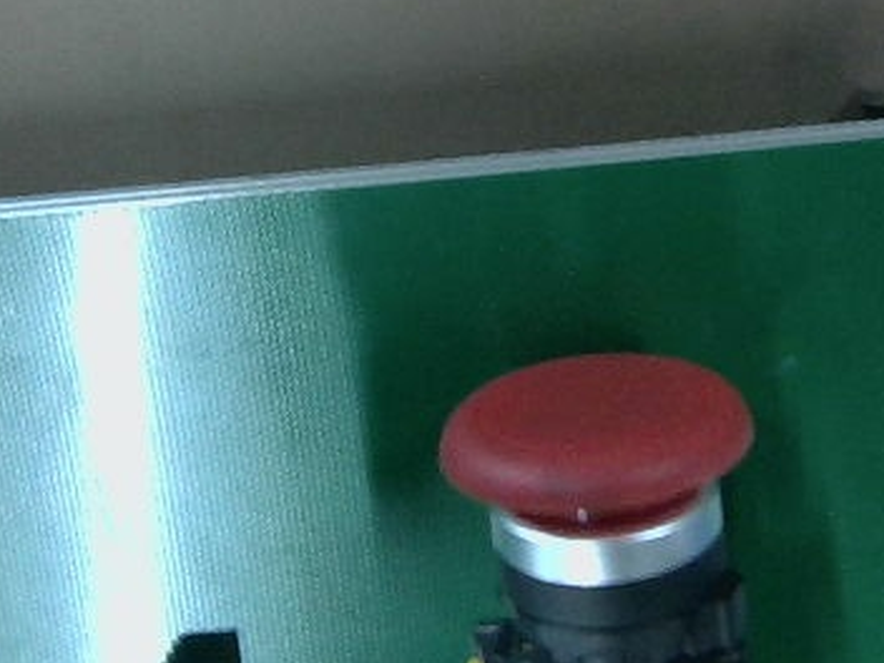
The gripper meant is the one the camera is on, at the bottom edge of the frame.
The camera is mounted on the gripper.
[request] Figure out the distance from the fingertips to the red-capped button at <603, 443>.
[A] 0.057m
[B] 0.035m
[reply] [B]
